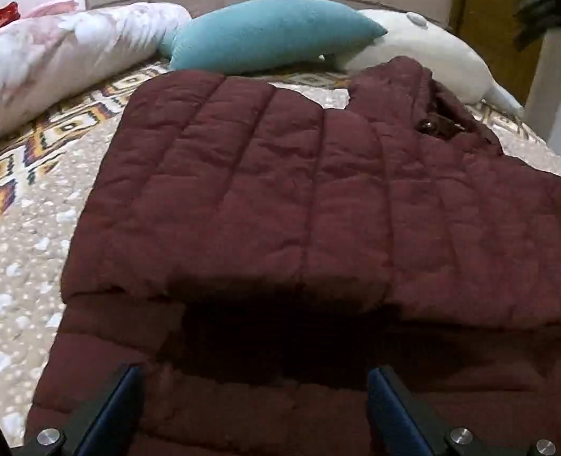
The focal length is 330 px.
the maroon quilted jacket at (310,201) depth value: 0.148 metres
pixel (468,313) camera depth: 0.121 metres
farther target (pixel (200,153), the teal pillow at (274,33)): the teal pillow at (274,33)
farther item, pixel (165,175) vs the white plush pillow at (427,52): the white plush pillow at (427,52)
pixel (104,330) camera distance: 0.113 metres
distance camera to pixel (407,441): 0.070 metres
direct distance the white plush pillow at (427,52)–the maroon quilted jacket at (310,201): 0.643 metres
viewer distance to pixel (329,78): 0.627 metres
